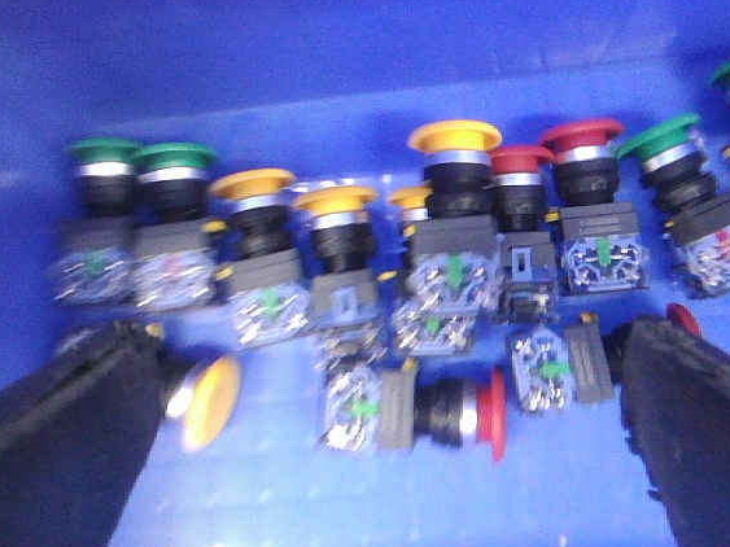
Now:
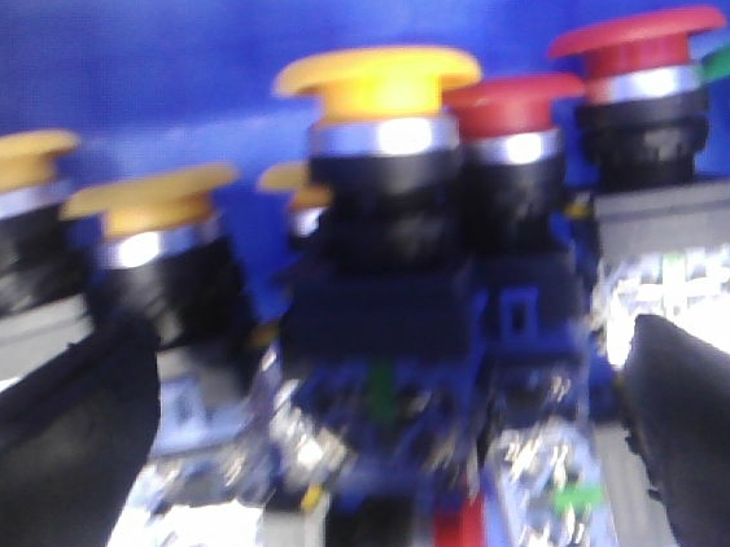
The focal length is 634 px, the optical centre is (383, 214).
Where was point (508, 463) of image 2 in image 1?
[517, 350]
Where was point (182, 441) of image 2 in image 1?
[344, 320]
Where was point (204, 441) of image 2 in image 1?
[355, 320]
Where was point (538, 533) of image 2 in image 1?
[535, 390]
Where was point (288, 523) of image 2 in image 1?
[396, 374]
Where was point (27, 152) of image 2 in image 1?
[272, 176]
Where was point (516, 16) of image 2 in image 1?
[521, 129]
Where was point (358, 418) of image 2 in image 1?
[442, 283]
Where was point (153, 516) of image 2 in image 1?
[319, 373]
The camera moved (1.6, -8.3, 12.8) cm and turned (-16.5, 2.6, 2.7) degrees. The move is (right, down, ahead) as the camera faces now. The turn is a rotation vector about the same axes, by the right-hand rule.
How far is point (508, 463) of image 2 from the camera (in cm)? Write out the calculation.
In image 1: (517, 350)
Lens distortion: small
Without the rotation = (517, 350) rotated by (16.5, -2.6, -2.7) degrees = (487, 159)
Disparity in y = 159 - 463 = -304 px
Pixels from centre = 159 - 214 = -55 px
Depth = (focal length × move down - pixels from centre × move ahead) / disparity = (634 × (-8.3) - (-55) × 12.8) / (-304) = (-5262.2 - (-704)) / (-304) = -4558.2 / (-304) = 15.0 cm
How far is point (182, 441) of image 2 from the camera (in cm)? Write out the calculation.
In image 1: (344, 320)
Lens distortion: small
Without the rotation = (344, 320) rotated by (16.5, -2.6, -2.7) degrees = (316, 139)
Disparity in y = 139 - 441 = -302 px
Pixels from centre = 139 - 214 = -75 px
Depth = (focal length × move down - pixels from centre × move ahead) / disparity = (634 × (-8.3) - (-75) × 12.8) / (-302) = (-5262.2 - (-960)) / (-302) = -4302.2 / (-302) = 14.2 cm
